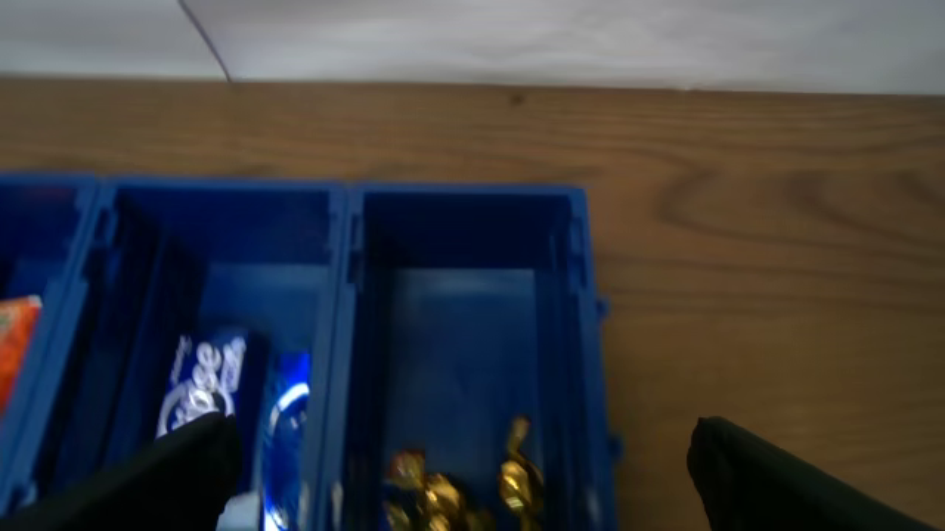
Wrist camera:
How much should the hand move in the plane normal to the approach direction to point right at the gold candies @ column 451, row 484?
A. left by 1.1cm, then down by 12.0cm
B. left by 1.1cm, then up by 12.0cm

A.

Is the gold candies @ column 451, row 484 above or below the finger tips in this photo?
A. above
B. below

B.

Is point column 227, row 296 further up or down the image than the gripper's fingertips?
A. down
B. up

B.

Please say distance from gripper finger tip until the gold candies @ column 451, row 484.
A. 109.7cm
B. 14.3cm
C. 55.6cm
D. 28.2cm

B.

